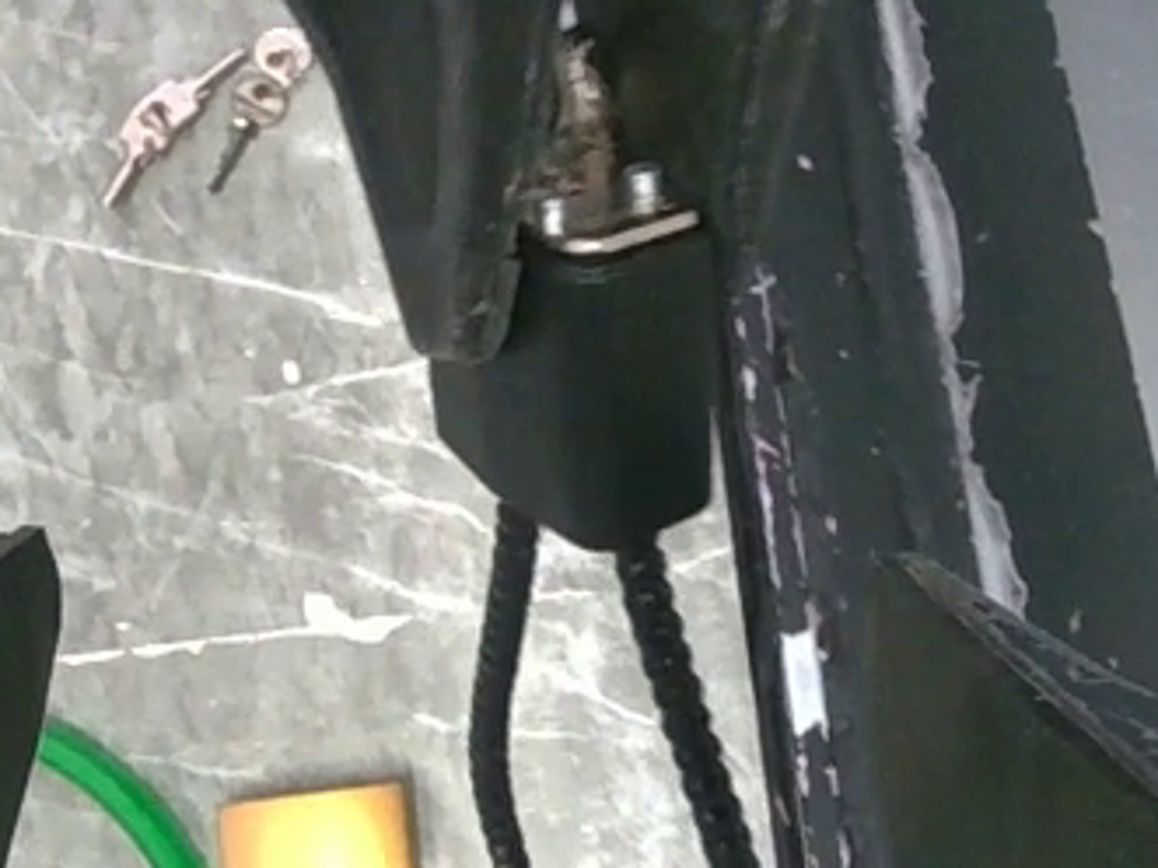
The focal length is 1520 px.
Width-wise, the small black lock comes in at two centimetres.
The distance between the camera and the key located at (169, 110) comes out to fifty-two centimetres.
